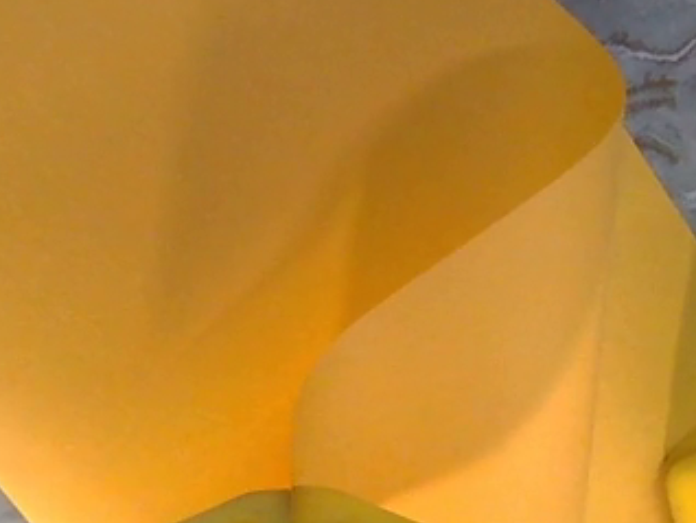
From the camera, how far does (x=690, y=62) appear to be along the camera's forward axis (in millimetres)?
138

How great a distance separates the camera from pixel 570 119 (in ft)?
0.421

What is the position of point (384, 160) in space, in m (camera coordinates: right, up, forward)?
(0.005, 0.014, 0.116)

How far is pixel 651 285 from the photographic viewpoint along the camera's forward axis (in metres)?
0.134

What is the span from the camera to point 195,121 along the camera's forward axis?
10.6 cm

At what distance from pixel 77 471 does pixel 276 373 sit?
0.088ft

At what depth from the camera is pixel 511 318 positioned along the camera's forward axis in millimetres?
123

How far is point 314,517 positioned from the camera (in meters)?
0.083

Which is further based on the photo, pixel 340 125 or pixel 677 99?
pixel 677 99

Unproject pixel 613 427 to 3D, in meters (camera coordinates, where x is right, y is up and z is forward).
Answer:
(0.039, -0.024, 0.131)

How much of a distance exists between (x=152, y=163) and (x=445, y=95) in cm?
4.2

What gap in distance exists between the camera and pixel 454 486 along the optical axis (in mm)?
118

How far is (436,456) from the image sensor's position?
0.117 metres

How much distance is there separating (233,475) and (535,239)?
0.054 m

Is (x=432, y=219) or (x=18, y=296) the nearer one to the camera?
(x=18, y=296)

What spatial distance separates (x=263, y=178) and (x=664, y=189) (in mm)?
64

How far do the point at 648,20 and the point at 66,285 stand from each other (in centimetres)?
9.6

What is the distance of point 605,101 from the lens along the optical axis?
13.1 cm

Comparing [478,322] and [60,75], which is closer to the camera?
[60,75]

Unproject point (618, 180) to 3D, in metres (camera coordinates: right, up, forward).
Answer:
(0.040, 0.012, 0.132)
